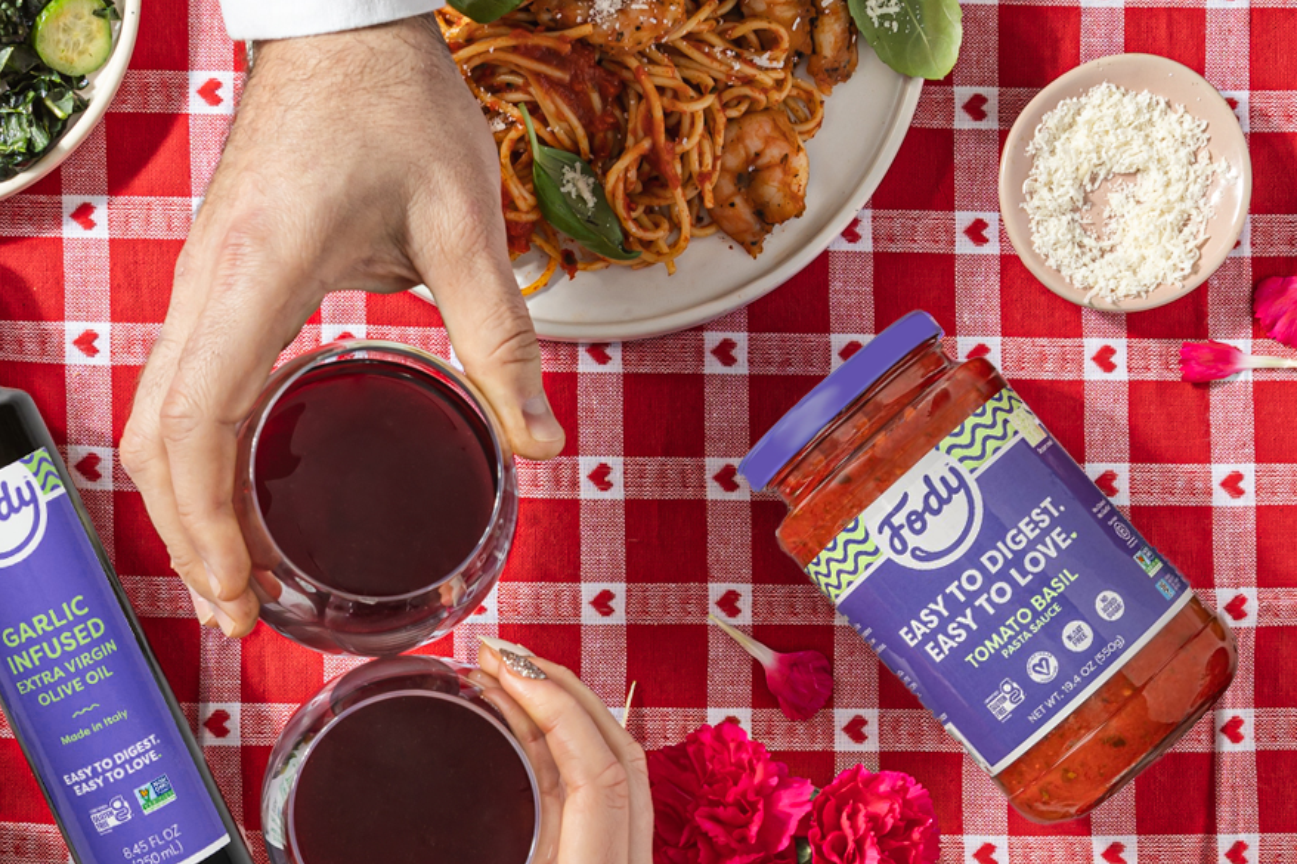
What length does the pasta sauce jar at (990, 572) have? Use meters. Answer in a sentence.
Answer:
The maximum extent of the pasta sauce jar at (990, 572) is roughly 0.151 meters.
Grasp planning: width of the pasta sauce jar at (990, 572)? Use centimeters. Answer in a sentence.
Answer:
The real-world width of the pasta sauce jar at (990, 572) is close to 8.1 centimeters.
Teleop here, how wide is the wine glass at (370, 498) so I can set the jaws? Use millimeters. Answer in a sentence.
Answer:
For the wine glass at (370, 498), the width is 82 millimeters.
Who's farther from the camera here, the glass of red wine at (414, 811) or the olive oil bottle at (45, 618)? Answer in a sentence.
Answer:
Between the olive oil bottle at (45, 618) and the glass of red wine at (414, 811), the one that lies farther from the camera is the olive oil bottle.
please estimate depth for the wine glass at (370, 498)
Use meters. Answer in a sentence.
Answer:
The range from the camera to the wine glass at (370, 498) is 0.488 meters.
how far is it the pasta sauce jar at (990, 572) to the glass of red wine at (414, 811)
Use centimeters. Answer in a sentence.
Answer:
A straight line from the pasta sauce jar at (990, 572) to the glass of red wine at (414, 811) would be 19.6 centimeters long.
